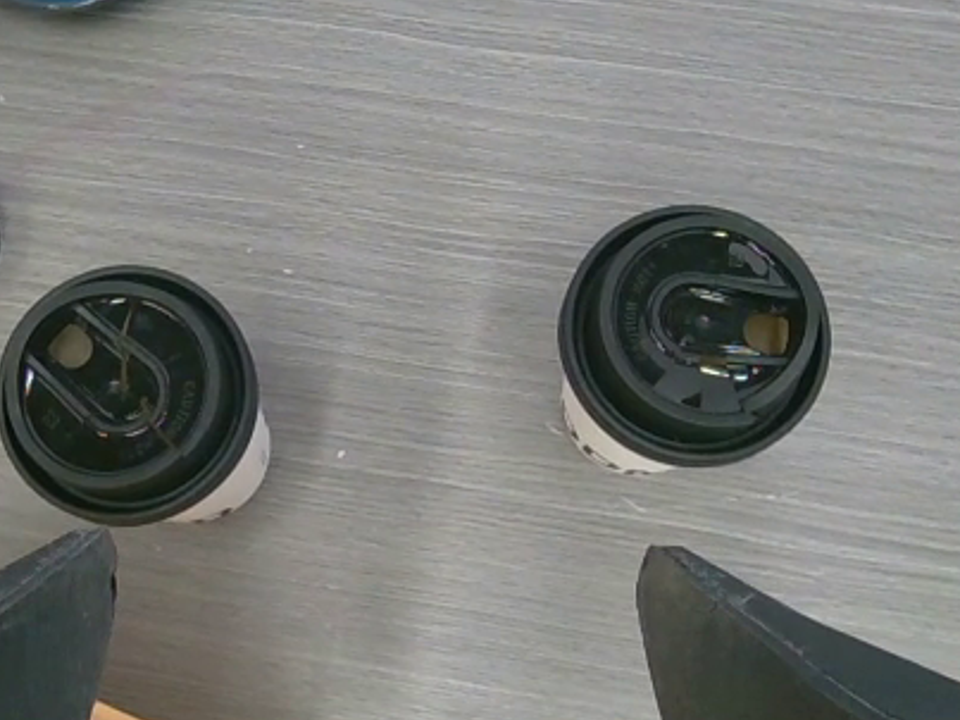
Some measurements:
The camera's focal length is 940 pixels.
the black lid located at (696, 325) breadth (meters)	0.087
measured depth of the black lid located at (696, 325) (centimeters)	29.9
